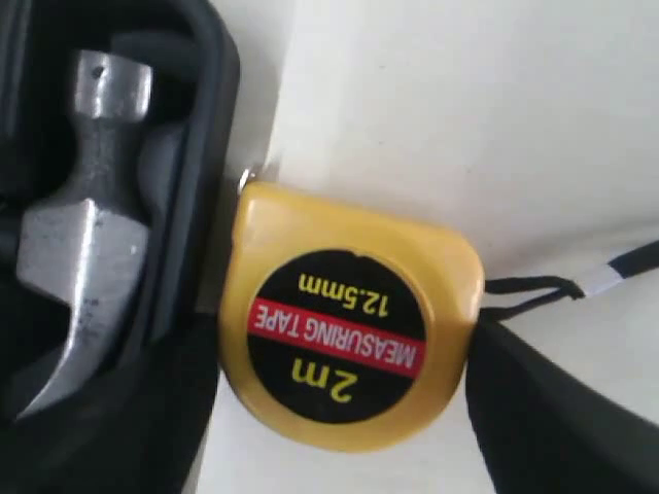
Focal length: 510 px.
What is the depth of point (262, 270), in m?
0.109
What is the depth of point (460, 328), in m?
0.109
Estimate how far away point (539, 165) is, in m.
0.125
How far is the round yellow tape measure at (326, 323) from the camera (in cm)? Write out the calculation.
Physical span ≈ 5.5 cm
Edge pixels: (222, 296), (464, 359)
Span in pixels = sqrt((464 - 222)^2 + (359 - 296)^2) = 250 px
Distance from the camera = focal length * physical span / span in pixels = 510 * 5.5 / 250 = 11.2 cm
